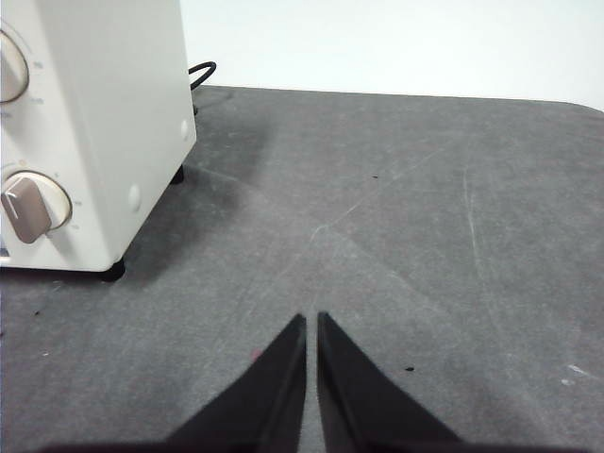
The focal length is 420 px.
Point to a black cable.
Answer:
[211,67]

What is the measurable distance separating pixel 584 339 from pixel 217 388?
0.742 feet

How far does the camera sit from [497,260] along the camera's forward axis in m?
0.33

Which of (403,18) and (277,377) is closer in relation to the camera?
(277,377)

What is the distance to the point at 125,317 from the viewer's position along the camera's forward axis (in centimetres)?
26.8

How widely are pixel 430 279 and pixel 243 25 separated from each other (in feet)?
1.58

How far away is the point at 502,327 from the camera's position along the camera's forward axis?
0.27 m

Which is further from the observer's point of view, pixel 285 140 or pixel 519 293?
pixel 285 140

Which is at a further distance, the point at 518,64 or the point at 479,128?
the point at 518,64

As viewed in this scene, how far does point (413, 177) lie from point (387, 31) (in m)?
0.28

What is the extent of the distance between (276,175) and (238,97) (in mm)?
247

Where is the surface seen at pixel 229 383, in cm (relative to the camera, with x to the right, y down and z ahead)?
(-4.4, 8.7, 23.3)

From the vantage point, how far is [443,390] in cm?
23.4

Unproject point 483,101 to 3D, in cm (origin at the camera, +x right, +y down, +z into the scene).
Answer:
(26.7, -19.0, 65.7)

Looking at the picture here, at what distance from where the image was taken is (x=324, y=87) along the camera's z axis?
0.66m

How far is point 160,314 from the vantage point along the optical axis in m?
0.27

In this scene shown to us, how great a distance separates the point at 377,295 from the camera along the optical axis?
293 millimetres

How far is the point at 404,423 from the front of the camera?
69 mm
